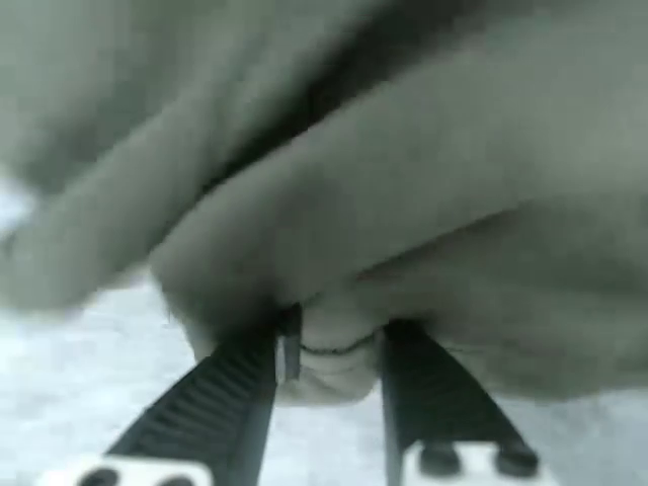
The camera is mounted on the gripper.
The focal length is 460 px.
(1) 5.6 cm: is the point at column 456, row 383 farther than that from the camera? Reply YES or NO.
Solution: YES
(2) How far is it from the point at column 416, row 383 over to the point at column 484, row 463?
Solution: about 2.5 cm
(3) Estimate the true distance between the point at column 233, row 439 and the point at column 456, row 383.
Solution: about 4.8 cm
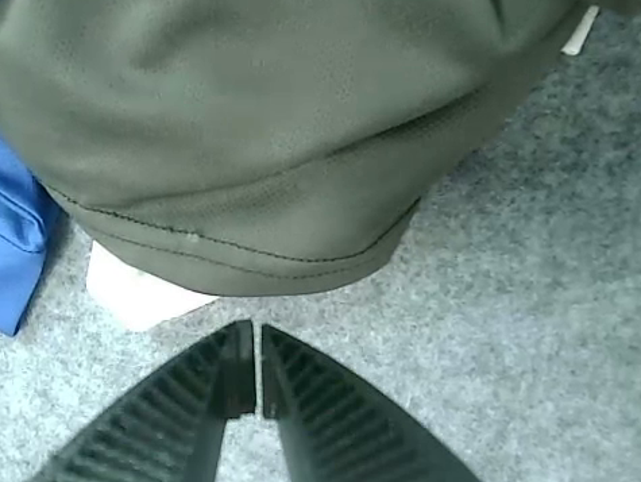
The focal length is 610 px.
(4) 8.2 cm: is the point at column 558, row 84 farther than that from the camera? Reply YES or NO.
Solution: YES
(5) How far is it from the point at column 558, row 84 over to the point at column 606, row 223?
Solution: about 4.1 cm
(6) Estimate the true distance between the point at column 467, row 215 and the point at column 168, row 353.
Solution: about 10.9 cm
